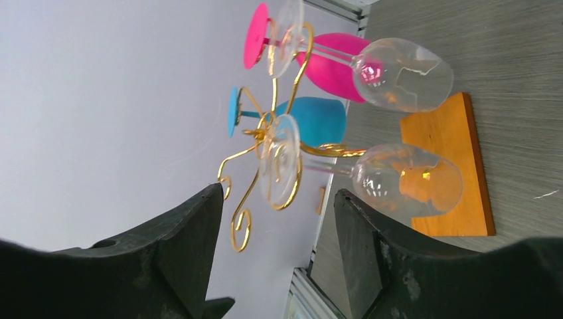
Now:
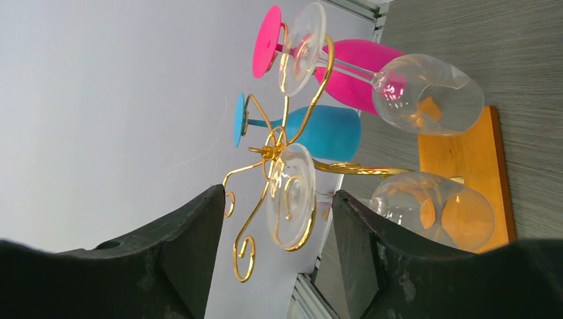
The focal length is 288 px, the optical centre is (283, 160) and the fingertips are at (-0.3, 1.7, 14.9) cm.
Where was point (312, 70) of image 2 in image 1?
[294, 53]
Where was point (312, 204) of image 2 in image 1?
[297, 166]
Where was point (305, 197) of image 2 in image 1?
[291, 160]
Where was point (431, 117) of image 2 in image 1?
[407, 94]
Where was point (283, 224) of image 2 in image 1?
[274, 186]
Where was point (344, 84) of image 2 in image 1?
[329, 74]
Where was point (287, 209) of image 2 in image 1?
[276, 173]
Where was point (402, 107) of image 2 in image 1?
[380, 86]
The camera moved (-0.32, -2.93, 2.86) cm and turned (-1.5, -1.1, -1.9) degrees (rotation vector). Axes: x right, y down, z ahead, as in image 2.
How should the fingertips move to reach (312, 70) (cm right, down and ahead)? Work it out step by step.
In image 1: (294, 53)
Lens distortion: small
Without the rotation = (294, 53) rotated by (1.5, 1.1, 1.9) degrees = (303, 45)
Shift in y = 45 - 70 = -25 px
Pixels from centre = 45 - 160 = -115 px
Depth = (focal length * move down - pixels from centre * move ahead) / shift = (288 * (-2.93) - (-115) * 2.86) / (-25) = (-843.84 - (-328.9)) / (-25) = -514.94 / (-25) = 20.6 cm
Right of the camera = (x - centre x) * depth / focal length = (312 - 283) * 20.6 / 288 = 2.1 cm
Down from the camera = (y - centre y) * depth / focal length = (70 - 160) * 20.6 / 288 = -6.4 cm
From the fingertips = (right, down, depth) - fingertips = (2.1, -6.4, 20.6) - (-0.3, 1.7, 14.9) = (2.4, -8.1, 5.7) cm
Is that point where the fingertips would close? no
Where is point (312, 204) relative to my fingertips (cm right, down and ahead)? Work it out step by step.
In image 1: (297, 166)
Lens distortion: small
Without the rotation = (297, 166) rotated by (1.5, 1.1, 1.9) degrees = (302, 159)
Shift in y = 159 - 204 = -45 px
Pixels from centre = 159 - 160 = -1 px
Depth = (focal length * move down - pixels from centre * move ahead) / shift = (288 * (-2.93) - (-1) * 2.86) / (-45) = (-843.84 - (-2.86)) / (-45) = -840.98 / (-45) = 18.7 cm
Right of the camera = (x - centre x) * depth / focal length = (312 - 283) * 18.7 / 288 = 1.9 cm
Down from the camera = (y - centre y) * depth / focal length = (204 - 160) * 18.7 / 288 = 2.9 cm
From the fingertips = (right, down, depth) - fingertips = (1.9, 2.9, 18.7) - (-0.3, 1.7, 14.9) = (2.2, 1.2, 3.8) cm
Is that point where the fingertips would close? no
